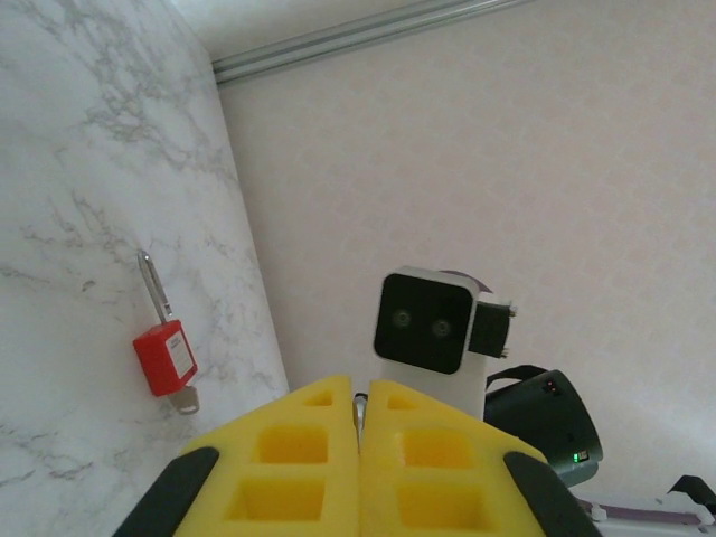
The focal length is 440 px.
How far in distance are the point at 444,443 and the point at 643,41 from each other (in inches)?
35.56

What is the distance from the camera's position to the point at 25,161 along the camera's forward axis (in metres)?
0.248

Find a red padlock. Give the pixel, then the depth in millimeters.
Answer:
(165, 360), 311 millimeters

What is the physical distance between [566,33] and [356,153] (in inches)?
16.21

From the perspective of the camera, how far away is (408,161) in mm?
744

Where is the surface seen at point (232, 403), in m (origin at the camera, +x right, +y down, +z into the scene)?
(-0.128, 0.141, 0.451)

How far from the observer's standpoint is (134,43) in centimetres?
43.8

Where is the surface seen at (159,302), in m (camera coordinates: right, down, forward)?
(-0.158, 0.029, 0.349)

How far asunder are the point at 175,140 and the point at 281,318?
1.153 ft

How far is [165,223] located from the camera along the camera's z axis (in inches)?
15.91

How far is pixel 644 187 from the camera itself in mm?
720

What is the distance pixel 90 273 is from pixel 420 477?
0.938ft

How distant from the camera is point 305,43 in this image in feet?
2.416

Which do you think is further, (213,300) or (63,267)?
(213,300)

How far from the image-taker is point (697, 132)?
71.8 cm

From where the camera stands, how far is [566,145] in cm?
73.0

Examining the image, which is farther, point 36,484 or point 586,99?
point 586,99

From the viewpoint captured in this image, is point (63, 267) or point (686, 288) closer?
point (63, 267)
